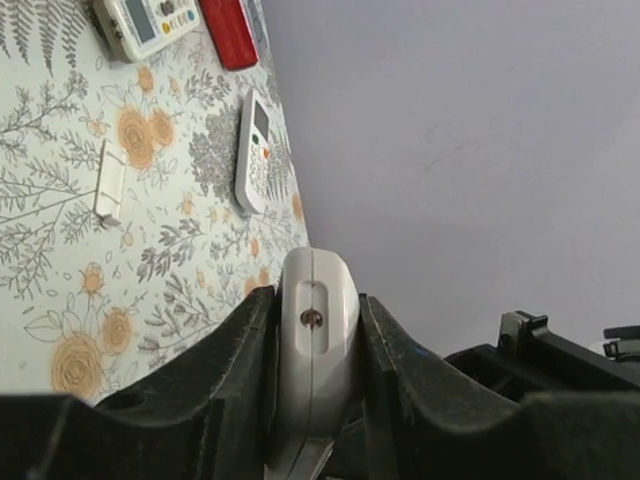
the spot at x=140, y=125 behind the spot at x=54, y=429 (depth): 362 millimetres
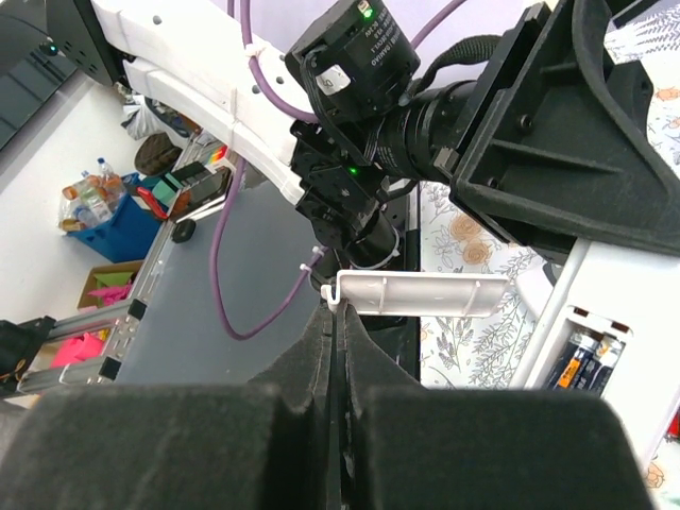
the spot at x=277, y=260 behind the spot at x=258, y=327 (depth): 116 millimetres
